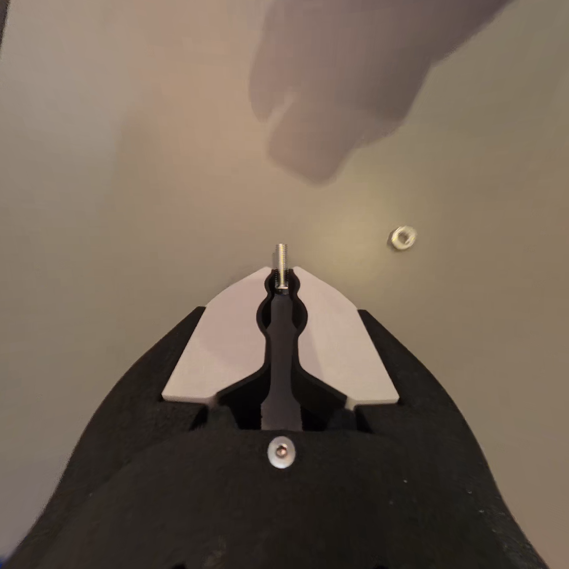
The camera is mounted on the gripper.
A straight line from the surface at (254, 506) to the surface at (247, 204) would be 154mm long.
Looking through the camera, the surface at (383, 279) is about 158mm away.
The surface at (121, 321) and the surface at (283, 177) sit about 152mm from each other.
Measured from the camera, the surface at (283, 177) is 160mm away.
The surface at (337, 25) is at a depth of 154mm.
